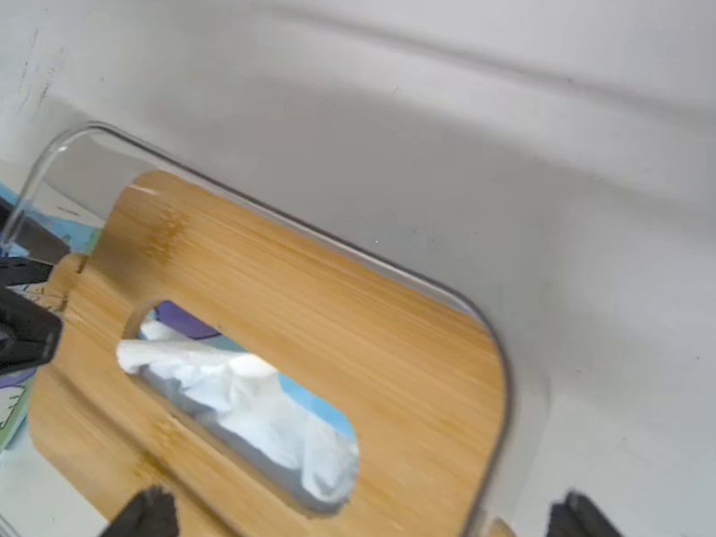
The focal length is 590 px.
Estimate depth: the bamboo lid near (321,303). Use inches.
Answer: 7.2 inches
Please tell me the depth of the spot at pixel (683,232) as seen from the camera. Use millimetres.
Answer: 226 millimetres
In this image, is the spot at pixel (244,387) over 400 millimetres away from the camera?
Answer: nope
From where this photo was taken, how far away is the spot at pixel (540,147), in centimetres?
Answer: 25.1 centimetres
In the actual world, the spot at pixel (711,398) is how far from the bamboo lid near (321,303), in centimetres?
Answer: 14.2 centimetres
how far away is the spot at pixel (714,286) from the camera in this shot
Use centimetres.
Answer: 22.0 centimetres
